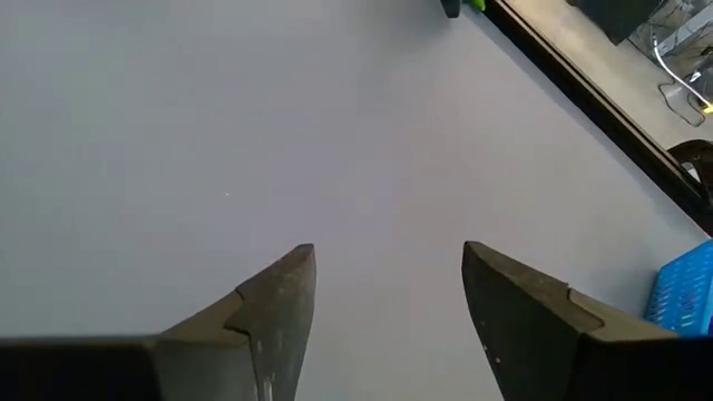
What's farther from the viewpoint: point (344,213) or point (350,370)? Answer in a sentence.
Point (344,213) is further away.
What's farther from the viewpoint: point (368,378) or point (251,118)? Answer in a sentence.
Point (251,118) is further away.
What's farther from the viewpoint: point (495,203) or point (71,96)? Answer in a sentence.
Point (495,203) is further away.
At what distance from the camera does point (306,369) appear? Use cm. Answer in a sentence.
It's roughly 19.9 centimetres from the lens.
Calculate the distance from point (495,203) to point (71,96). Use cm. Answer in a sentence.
It comes to 30.6 centimetres.
